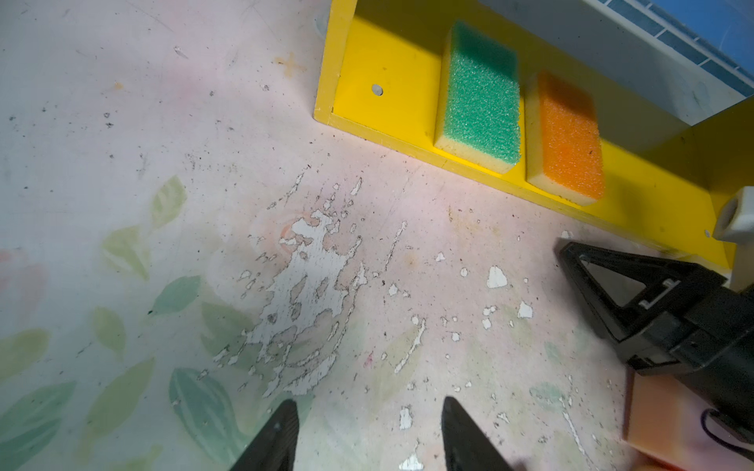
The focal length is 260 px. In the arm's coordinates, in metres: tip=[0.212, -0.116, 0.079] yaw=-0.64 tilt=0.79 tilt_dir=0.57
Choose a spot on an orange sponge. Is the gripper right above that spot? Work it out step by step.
Orange sponge: pixel (569, 134)
Spot straight below the gripper: (323, 379)
Gap right in the picture ≈ 0.214 m
Gap up in the picture ≈ 0.190 m
Picture right, in the arm's axes = (cos(yaw), sin(yaw)) = (cos(-0.64), sin(-0.64)) = (0.802, -0.597)
Picture up, in the arm's axes = (-sin(yaw), cos(yaw)) = (0.597, 0.802)
Move = gap right × picture right + gap up × picture up = 0.214 × (0.802, -0.597) + 0.190 × (0.597, 0.802) = (0.285, 0.025) m
Goal = tip + move = (0.212, -0.116) + (0.285, 0.025) = (0.497, -0.091) m
Distance to move = √(0.285² + 0.025²) = 0.286 m
Lined up (within 0.02 m)? 0.286 ≥ 0.02, so no
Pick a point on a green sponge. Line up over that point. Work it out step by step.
Green sponge: pixel (482, 93)
Spot straight below the gripper: (323, 379)
Gap right in the picture ≈ 0.118 m
Gap up in the picture ≈ 0.205 m
Picture right, in the arm's axes = (cos(yaw), sin(yaw)) = (cos(-0.64), sin(-0.64)) = (0.802, -0.597)
Picture up, in the arm's axes = (-sin(yaw), cos(yaw)) = (0.597, 0.802)
Move = gap right × picture right + gap up × picture up = 0.118 × (0.802, -0.597) + 0.205 × (0.597, 0.802) = (0.217, 0.094) m
Goal = tip + move = (0.212, -0.116) + (0.217, 0.094) = (0.429, -0.022) m
Distance to move = √(0.217² + 0.094²) = 0.236 m
Lined up before the move (within 0.02 m)? 0.236 ≥ 0.02, so no
